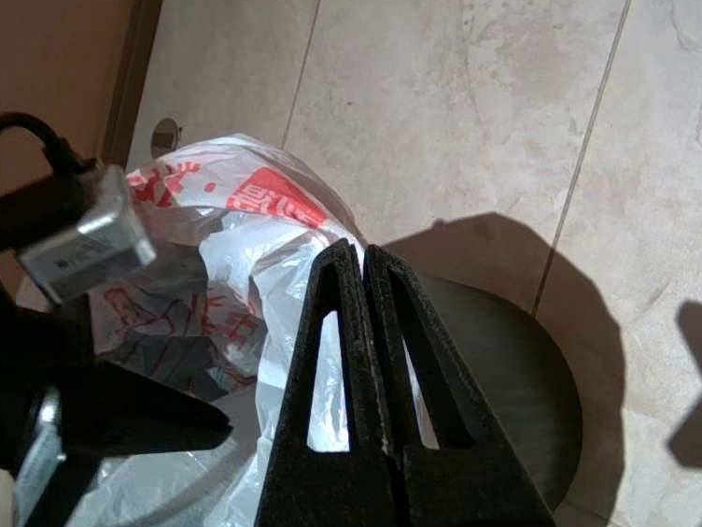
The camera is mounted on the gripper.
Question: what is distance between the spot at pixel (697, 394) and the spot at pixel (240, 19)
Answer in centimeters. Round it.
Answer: Approx. 59 cm.

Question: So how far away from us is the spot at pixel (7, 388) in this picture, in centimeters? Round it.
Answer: Approx. 22 cm.

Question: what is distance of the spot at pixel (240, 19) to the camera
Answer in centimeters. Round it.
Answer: Approx. 69 cm.

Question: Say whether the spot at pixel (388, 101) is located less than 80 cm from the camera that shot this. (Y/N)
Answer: Y.

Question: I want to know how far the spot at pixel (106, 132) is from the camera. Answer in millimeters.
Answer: Approx. 806 mm.

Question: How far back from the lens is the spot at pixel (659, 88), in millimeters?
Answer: Approx. 408 mm.

